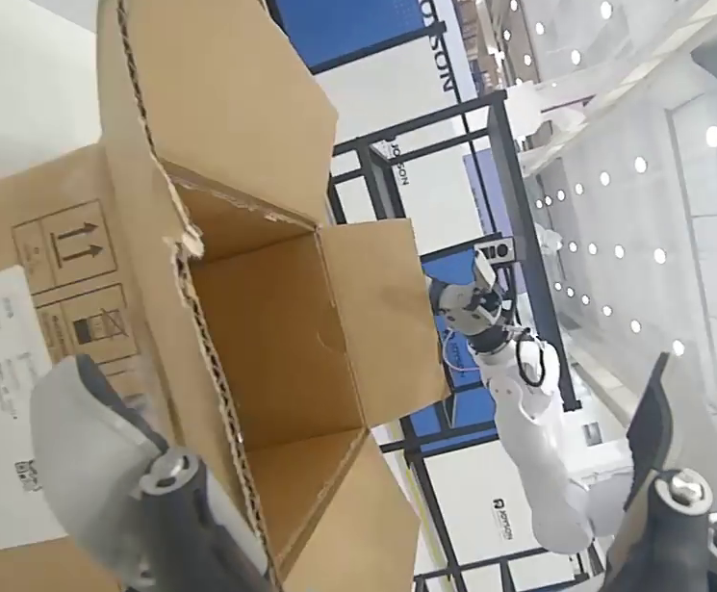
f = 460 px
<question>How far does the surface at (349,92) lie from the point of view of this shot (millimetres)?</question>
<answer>3276 mm</answer>
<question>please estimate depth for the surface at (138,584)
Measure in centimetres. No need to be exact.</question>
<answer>8 cm</answer>
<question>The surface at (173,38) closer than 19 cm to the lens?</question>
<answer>no</answer>
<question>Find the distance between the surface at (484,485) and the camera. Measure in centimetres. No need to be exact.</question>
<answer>329 cm</answer>
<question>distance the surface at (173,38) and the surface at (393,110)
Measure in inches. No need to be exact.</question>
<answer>127 in</answer>
